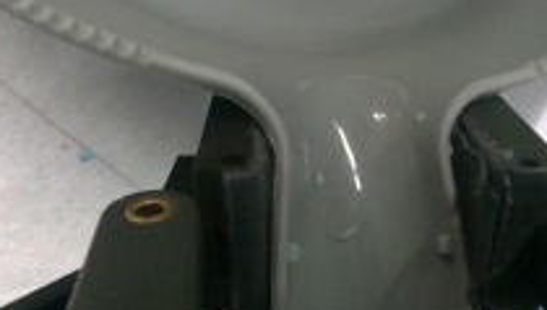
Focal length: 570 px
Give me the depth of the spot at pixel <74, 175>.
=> 112mm or so.
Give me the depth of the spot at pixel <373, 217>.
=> 81mm or so.
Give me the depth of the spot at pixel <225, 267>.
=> 78mm or so.
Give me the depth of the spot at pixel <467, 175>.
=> 81mm or so.
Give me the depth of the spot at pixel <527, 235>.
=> 75mm or so.
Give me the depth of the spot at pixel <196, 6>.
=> 110mm or so.
